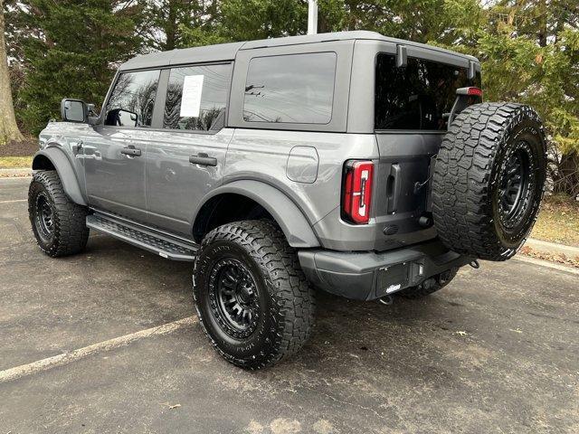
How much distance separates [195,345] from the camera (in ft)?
10.3

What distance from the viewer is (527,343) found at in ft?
11.0

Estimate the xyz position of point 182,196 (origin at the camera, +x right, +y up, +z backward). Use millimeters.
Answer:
(-775, 147, -3367)

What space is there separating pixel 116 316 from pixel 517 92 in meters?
7.63

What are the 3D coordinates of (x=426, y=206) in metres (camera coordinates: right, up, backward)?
(0.83, 0.06, -2.81)

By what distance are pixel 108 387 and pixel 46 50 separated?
1724cm

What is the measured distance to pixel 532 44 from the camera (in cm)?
685

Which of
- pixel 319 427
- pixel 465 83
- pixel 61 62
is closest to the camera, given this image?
pixel 319 427

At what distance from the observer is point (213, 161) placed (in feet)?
10.1

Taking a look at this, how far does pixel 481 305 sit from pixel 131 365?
9.46ft

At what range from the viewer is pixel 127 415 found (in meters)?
2.40

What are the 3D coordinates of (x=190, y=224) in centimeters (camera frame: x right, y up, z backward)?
(-71, -6, -336)

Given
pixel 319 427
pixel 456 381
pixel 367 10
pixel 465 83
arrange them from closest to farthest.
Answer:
pixel 319 427
pixel 456 381
pixel 465 83
pixel 367 10

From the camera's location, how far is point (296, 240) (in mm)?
2605

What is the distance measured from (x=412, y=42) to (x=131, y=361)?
8.63ft

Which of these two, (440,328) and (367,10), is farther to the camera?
(367,10)

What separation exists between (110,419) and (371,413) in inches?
53.1

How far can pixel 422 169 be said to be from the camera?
2.75 m

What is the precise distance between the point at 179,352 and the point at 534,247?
464cm

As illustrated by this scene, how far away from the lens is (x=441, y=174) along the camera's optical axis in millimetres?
2502

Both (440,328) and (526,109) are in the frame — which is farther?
(440,328)

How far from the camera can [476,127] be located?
8.13 ft
